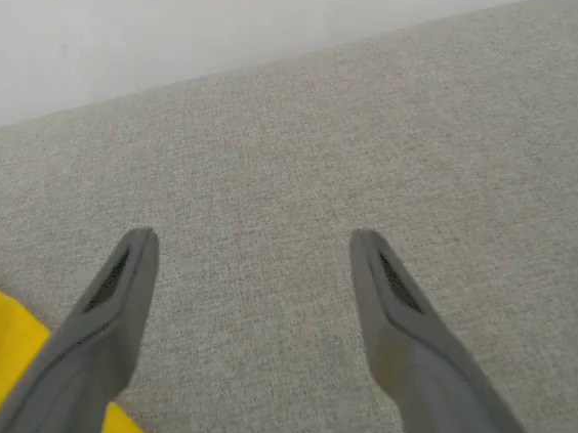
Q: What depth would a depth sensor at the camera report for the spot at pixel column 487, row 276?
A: Approx. 0.182 m.
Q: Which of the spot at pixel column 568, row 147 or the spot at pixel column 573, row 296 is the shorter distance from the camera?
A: The spot at pixel column 573, row 296.
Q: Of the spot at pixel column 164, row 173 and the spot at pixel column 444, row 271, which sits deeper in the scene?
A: The spot at pixel column 164, row 173.
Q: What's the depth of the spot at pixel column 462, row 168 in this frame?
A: Approx. 0.222 m.
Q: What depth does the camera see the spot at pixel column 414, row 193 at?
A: Approx. 0.214 m.
